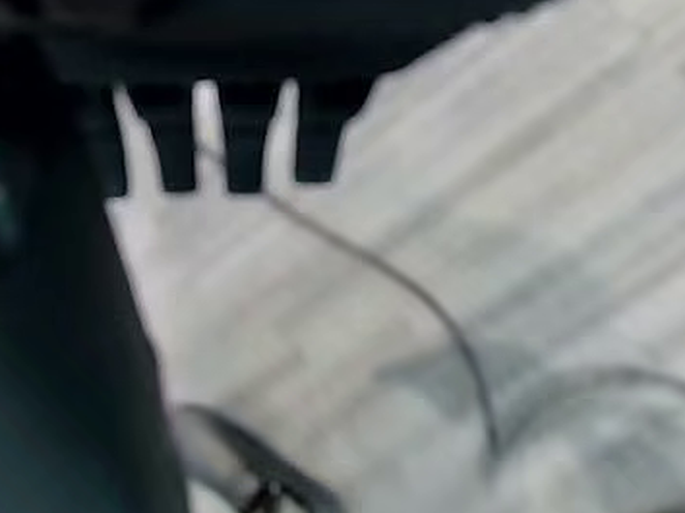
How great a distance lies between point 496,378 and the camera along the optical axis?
24.73 inches

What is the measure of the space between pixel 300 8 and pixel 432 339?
0.59 meters

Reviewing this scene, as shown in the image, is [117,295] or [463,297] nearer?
[117,295]

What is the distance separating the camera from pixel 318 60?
2.95 inches

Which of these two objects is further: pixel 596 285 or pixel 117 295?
pixel 596 285

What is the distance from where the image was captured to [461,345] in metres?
0.63

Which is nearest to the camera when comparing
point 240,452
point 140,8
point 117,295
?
point 140,8

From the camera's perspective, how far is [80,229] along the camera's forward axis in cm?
7.4

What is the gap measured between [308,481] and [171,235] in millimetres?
299

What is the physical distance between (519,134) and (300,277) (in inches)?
10.79

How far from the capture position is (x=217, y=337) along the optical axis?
0.64m

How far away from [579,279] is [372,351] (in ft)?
0.71

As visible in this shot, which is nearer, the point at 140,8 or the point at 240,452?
the point at 140,8

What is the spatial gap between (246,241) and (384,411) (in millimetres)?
226

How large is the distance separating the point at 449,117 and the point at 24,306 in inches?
24.47

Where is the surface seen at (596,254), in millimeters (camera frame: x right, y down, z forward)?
(247, -5, 638)

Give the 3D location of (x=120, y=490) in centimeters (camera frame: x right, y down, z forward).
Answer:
(-3.3, 3.5, 8.7)

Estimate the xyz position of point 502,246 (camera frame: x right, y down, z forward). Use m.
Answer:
(0.159, -0.012, 0.638)

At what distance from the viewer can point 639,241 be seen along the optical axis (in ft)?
2.10

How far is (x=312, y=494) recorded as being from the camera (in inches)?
24.04

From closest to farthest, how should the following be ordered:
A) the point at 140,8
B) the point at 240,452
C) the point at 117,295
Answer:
the point at 140,8, the point at 117,295, the point at 240,452

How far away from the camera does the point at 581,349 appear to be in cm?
63.2

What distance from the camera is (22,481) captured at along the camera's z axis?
75 mm
